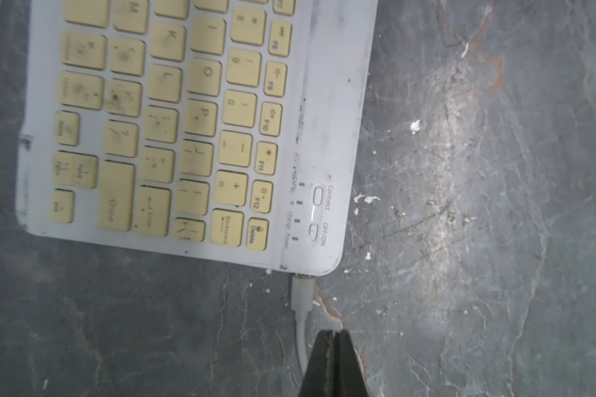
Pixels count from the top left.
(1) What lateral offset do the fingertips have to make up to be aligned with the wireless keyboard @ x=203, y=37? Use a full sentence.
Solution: The left/right displacement of the wireless keyboard @ x=203, y=37 relative to the tool tip is 5.8 centimetres to the left.
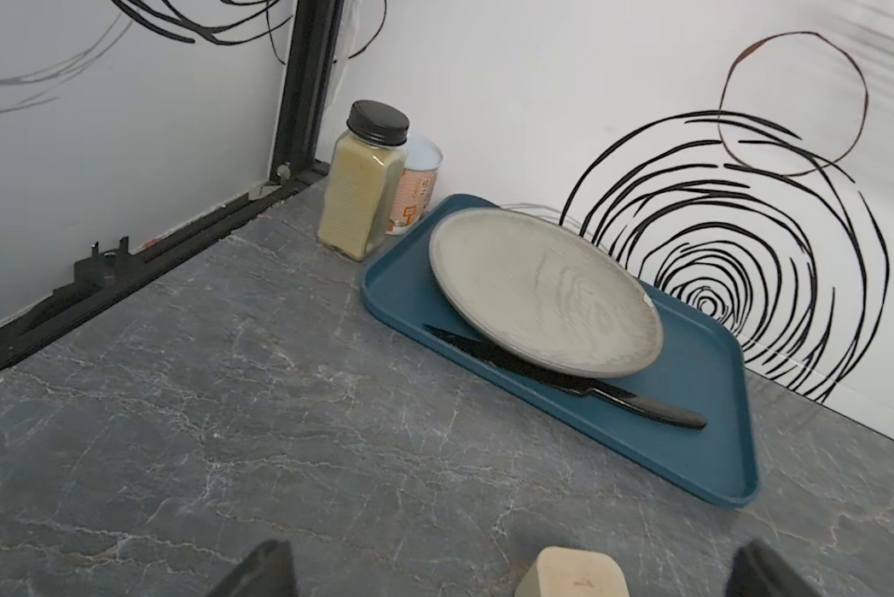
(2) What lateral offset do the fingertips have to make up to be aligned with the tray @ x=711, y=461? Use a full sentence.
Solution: The left/right displacement of the tray @ x=711, y=461 relative to the tool tip is 13.7 centimetres to the right.
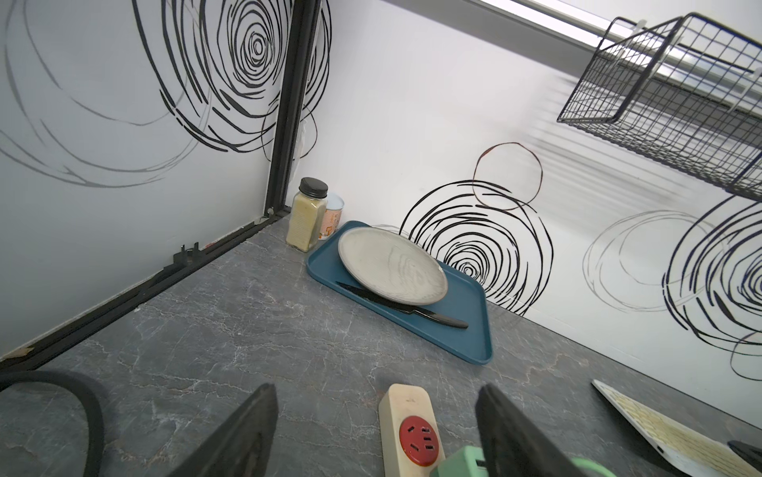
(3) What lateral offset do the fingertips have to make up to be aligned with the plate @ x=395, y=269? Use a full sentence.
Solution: The left/right displacement of the plate @ x=395, y=269 relative to the tool tip is 3.0 centimetres to the right.
